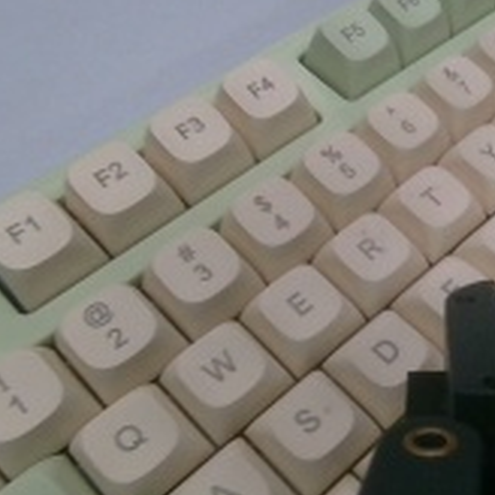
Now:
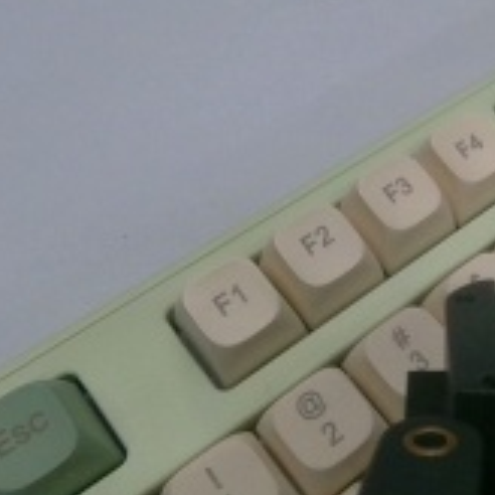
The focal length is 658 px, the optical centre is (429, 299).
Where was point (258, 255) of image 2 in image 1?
[62, 197]
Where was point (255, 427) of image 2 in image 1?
[53, 342]
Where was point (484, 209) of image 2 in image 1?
[282, 145]
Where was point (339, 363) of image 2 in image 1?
[136, 283]
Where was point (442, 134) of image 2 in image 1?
[235, 78]
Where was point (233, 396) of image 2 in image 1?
[34, 318]
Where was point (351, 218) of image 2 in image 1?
[146, 156]
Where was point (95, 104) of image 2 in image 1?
out of view
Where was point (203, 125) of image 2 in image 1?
[44, 99]
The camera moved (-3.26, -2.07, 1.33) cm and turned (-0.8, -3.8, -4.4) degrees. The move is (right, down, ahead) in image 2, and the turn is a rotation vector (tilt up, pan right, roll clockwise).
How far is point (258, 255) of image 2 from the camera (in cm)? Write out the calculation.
In image 1: (62, 197)
Lens distortion: small
Corrected for the turn = (62, 197) rotated by (0.8, 3.8, 4.4) degrees = (125, 166)
Shift in x = 125 − 258 = -133 px
Pixels from centre = 125 − 429 = -304 px
Depth = (focal length × move right − pixels from centre × move ahead) / shift = (658 × (-3.26) − (-304) × 1.33) / (-133) = (-2145.08 − (-404.32)) / (-133) = -1740.76 / (-133) = 13.1 cm
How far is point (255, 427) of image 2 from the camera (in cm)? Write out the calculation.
In image 1: (53, 342)
Lens distortion: small
Corrected for the turn = (53, 342) rotated by (0.8, 3.8, 4.4) degrees = (107, 305)
Shift in x = 107 − 255 = -148 px
Pixels from centre = 107 − 429 = -322 px
Depth = (focal length × move right − pixels from centre × move ahead) / shift = (658 × (-3.26) − (-322) × 1.33) / (-148) = (-2145.08 − (-428.26)) / (-148) = -1716.82 / (-148) = 11.6 cm
